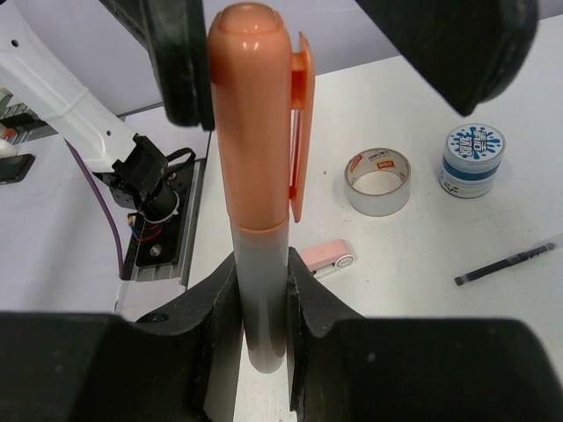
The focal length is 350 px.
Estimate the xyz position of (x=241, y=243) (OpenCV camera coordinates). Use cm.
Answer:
(-1.0, 0.7, 8.3)

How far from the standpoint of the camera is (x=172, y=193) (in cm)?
54.6

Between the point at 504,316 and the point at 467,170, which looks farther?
the point at 467,170

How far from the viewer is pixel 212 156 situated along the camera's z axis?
62.4cm

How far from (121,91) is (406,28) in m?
0.815

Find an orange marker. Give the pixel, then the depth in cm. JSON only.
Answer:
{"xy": [255, 133], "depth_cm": 5.9}

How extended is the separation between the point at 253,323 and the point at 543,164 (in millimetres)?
489

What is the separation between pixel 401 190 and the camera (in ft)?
1.409

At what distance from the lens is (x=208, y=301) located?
86mm

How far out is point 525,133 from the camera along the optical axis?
18.50 inches

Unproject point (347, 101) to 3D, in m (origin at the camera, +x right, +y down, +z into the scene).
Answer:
(0.115, -0.202, 0.605)

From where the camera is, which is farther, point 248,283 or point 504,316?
point 504,316

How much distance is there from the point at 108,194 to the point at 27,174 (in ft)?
0.928

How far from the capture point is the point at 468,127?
0.415 metres

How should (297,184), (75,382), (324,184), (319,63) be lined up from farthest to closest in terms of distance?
(319,63) > (324,184) > (297,184) > (75,382)

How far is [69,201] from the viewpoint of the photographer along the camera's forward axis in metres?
0.675

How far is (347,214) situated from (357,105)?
0.223 m

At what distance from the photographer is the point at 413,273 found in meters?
0.408
